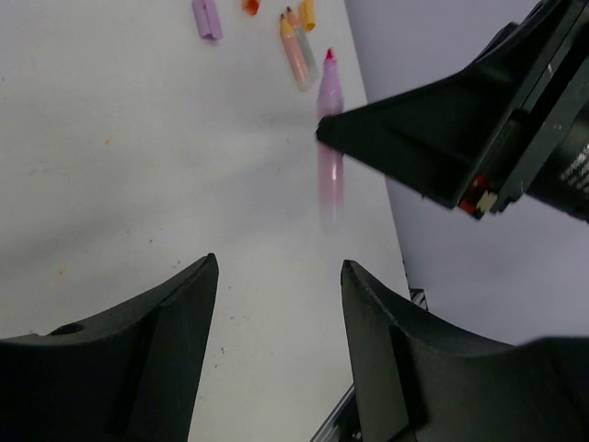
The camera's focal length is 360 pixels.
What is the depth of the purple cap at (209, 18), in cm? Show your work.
Physical size ≈ 2.4 cm
Opposite edges: (196, 22), (218, 17)
Apparent size = √((218 - 196)² + (22 - 17)²) = 23 px
Distance = focal length × physical size / apparent size = 360 × 2.4 / 23 = 37.6 cm
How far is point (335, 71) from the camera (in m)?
0.197
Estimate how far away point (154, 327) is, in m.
0.083
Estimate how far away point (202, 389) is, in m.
0.341
